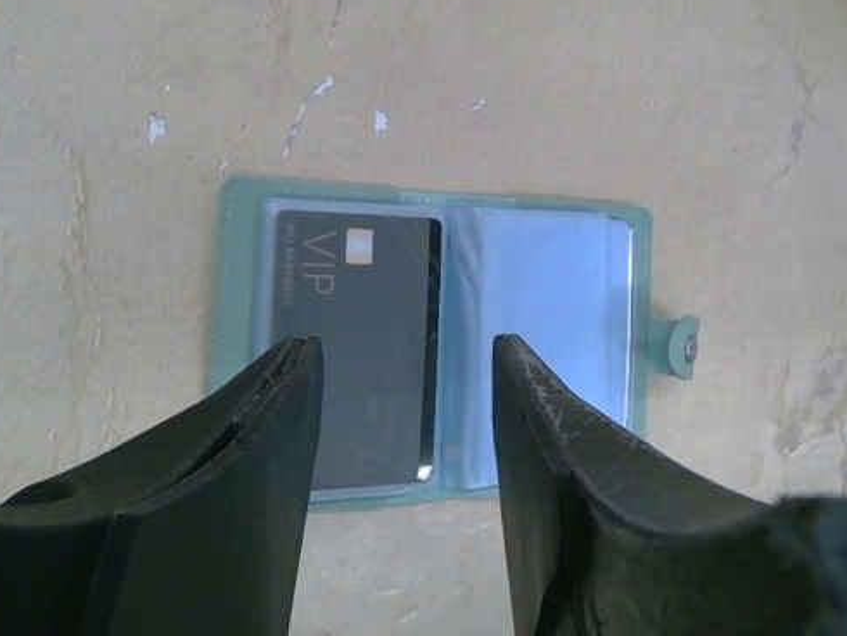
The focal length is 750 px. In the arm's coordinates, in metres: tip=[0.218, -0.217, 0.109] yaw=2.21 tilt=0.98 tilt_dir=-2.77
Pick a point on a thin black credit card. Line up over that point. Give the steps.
Thin black credit card: pixel (358, 263)
Going straight down, the gripper lands at: (304, 332)
Offset right in the image ≈ 0.013 m
Offset up in the image ≈ 0.021 m
Image right, in the arm's axes = (cos(yaw), sin(yaw)) = (cos(2.21), sin(2.21)) = (-0.597, 0.803)
Image up, in the arm's axes = (-sin(yaw), cos(yaw)) = (-0.803, -0.597)
Move = offset right × image right + offset up × image up = 0.013 × (-0.597, 0.803) + 0.021 × (-0.803, -0.597) = (-0.025, -0.002) m
Target = tip + move = (0.218, -0.217) + (-0.025, -0.002) = (0.193, -0.219) m
Distance to move = √((-0.025)² + (-0.002)²) = 0.025 m
Lined up already (within 0.02 m)? 0.025 ≥ 0.02, so no
